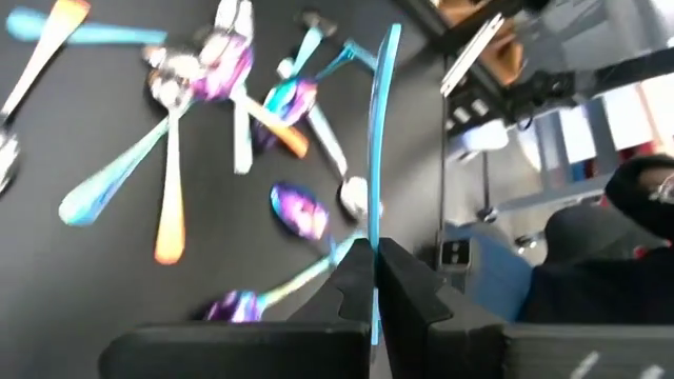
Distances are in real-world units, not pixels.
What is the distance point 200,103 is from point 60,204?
13.3 centimetres

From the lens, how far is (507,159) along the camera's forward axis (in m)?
2.820

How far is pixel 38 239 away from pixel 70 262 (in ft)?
0.072

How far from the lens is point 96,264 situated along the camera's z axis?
8.78 inches

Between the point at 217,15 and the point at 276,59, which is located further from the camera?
the point at 276,59

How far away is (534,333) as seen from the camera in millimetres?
35

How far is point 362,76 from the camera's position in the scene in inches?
18.38

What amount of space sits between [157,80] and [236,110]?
2.72 inches

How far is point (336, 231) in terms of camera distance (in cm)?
36.6

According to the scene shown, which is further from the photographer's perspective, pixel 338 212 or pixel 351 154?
pixel 351 154

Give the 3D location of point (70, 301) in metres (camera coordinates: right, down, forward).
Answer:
(-0.168, 0.068, 0.210)

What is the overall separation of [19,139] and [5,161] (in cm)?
1.7

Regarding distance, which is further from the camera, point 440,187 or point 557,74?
point 557,74

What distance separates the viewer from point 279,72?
0.369 meters

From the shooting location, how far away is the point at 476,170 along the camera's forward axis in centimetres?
242.3

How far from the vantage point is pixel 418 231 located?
46.0cm

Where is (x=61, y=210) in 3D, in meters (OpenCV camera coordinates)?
(-0.180, 0.011, 0.218)
